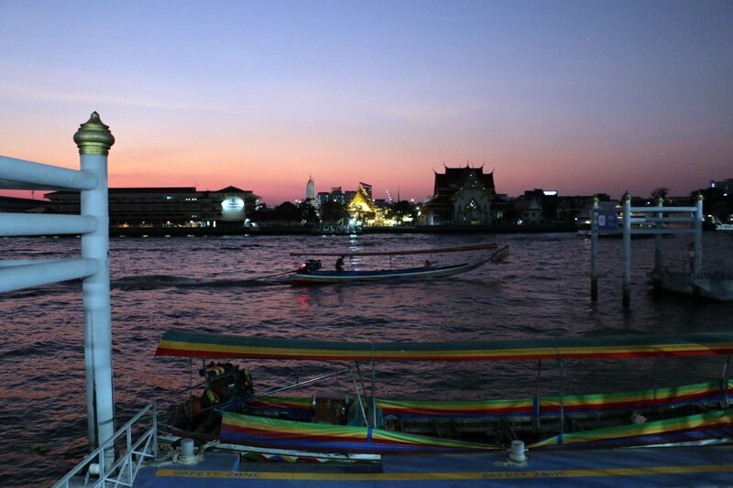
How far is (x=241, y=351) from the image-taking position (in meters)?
7.02

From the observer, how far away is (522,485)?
500cm

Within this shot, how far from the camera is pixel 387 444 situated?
22.1 ft

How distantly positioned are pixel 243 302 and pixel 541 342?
2388cm

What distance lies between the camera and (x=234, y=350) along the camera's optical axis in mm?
7023

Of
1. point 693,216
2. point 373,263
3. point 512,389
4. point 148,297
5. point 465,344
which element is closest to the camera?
point 465,344

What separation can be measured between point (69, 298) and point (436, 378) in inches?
1023

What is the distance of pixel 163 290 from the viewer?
34.2 metres

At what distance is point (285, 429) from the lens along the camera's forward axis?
6.95 m

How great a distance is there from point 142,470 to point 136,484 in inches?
13.9

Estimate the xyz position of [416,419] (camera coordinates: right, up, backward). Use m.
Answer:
(0.77, -2.72, -8.17)

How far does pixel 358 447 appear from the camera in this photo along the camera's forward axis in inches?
264

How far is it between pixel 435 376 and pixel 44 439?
929 cm

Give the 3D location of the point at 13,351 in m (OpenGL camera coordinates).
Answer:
(-12.30, -3.73, -18.41)

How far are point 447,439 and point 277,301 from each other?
2314cm

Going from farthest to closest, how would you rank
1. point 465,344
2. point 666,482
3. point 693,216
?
point 693,216, point 465,344, point 666,482

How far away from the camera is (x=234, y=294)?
32688 mm

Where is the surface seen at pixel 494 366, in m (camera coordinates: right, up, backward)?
(3.72, -3.58, -15.40)

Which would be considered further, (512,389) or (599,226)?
(599,226)

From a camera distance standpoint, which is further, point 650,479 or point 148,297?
point 148,297

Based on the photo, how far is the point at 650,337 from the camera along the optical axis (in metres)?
7.55

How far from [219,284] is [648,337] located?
33.4 meters

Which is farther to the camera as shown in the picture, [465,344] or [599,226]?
[599,226]
